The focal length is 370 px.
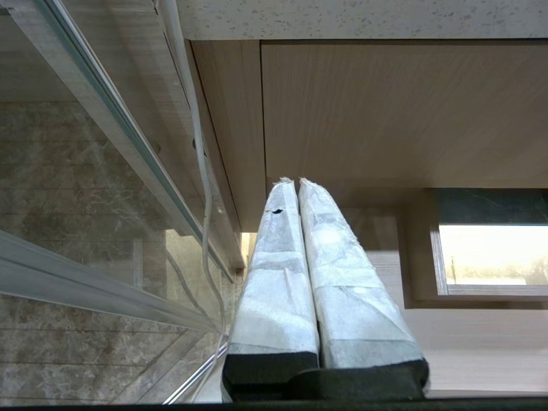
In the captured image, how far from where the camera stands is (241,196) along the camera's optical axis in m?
0.583

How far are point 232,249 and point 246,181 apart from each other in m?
0.203

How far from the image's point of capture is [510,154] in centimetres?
44.9

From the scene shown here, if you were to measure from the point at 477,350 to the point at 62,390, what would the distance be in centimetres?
82.2

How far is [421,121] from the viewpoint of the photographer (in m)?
0.382

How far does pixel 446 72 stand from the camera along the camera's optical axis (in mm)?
312

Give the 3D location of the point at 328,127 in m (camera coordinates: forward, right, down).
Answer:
(0.393, 0.056, -0.083)

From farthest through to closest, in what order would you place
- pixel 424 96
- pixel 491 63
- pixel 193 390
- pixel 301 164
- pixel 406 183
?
pixel 193 390 → pixel 406 183 → pixel 301 164 → pixel 424 96 → pixel 491 63

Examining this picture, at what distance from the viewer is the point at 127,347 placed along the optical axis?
2.632 feet

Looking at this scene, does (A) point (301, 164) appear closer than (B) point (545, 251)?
Yes

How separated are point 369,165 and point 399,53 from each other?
20.0 centimetres

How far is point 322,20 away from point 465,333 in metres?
0.589

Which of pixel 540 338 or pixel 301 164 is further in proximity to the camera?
pixel 540 338

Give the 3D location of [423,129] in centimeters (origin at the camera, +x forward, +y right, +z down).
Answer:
(39.6, 15.7, -8.1)

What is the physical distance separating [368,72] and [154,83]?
0.575 feet

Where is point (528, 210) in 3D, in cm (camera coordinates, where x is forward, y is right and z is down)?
(71.3, 48.3, 1.1)

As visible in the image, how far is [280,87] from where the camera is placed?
33.6 cm

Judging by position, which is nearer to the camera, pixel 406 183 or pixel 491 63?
pixel 491 63

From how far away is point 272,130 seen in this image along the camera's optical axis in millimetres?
403

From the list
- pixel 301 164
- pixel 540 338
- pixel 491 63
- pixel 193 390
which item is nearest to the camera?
pixel 491 63

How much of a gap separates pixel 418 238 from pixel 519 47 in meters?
0.386

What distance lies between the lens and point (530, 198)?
724 millimetres

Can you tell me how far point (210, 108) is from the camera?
14.46 inches
